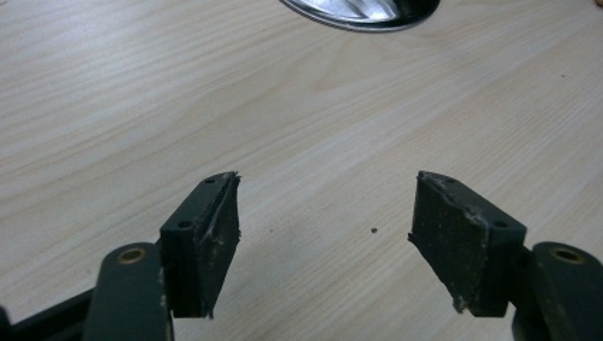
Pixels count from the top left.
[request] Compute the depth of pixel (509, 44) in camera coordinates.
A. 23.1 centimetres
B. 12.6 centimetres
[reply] A
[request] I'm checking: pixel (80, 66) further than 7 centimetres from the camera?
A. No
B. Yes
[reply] B
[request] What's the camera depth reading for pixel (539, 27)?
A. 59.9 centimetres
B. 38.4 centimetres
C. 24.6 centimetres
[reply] C
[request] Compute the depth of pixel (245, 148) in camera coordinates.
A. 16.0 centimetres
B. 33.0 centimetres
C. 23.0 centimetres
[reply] A
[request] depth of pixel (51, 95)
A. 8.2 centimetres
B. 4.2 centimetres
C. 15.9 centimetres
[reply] C
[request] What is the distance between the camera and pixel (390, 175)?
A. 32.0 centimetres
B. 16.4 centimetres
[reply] B
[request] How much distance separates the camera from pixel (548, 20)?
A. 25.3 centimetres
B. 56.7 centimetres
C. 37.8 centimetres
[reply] A
